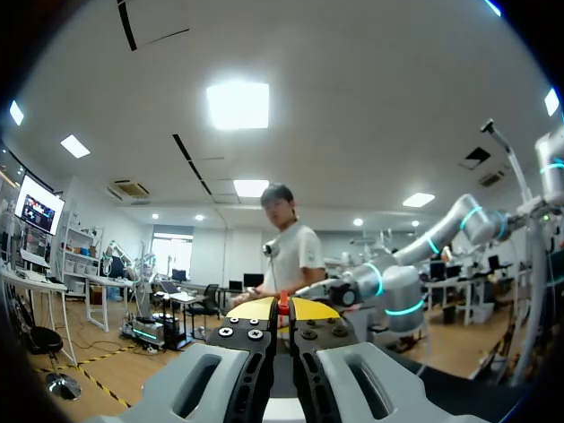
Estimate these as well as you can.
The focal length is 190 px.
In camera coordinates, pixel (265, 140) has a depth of 2.17 metres.
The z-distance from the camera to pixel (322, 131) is 2.02 metres.
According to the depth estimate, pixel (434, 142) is 1.89 metres from the camera.
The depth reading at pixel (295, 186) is 3.29 metres.
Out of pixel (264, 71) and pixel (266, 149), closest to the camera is pixel (264, 71).
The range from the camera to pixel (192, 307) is 2.44 metres.
